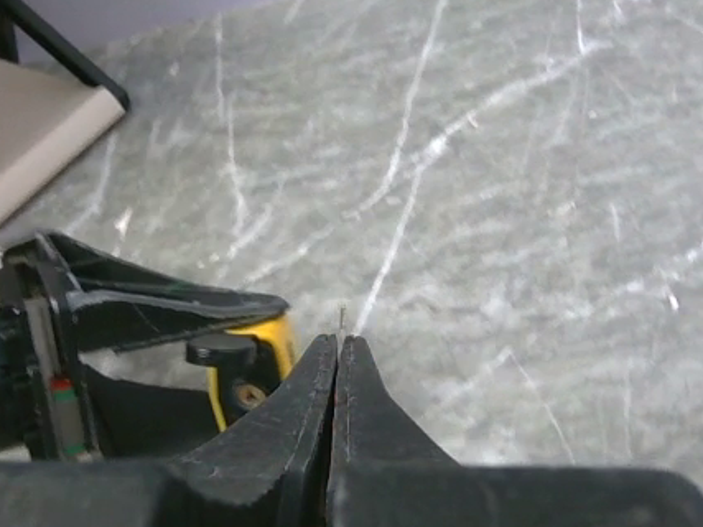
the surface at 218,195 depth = 47.0 centimeters.
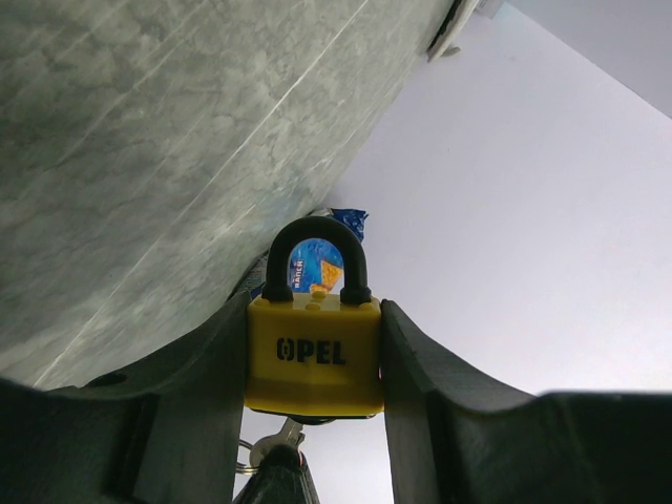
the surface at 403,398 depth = 8.9 centimeters.
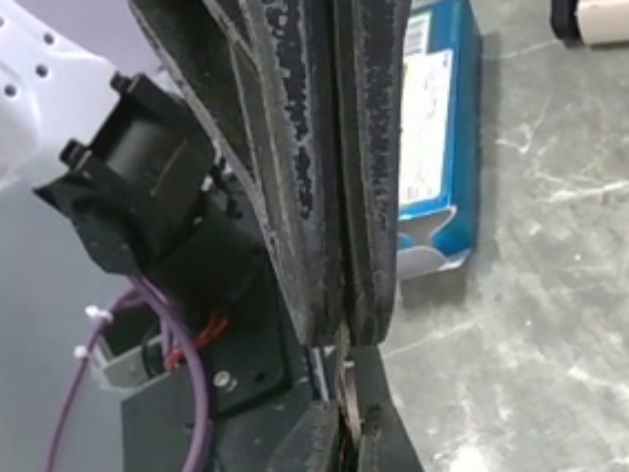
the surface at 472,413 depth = 42.2 centimeters.
